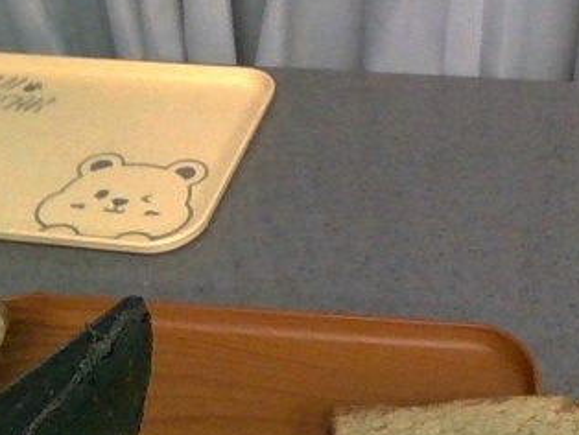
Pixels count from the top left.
<question>Find the real distance, not the image one, between the wooden tray at (x=248, y=404) and the spot at (x=262, y=80). I need it in meters.</question>
<answer>Roughly 0.319 metres in a straight line.</answer>
<question>the depth at the wooden tray at (x=248, y=404)? I need it in meters.</question>
<answer>About 0.378 metres from the camera.</answer>
<question>Camera-to-spot at (x=439, y=262) range? I need it in meters.</question>
<answer>Roughly 0.447 metres from the viewpoint.</answer>
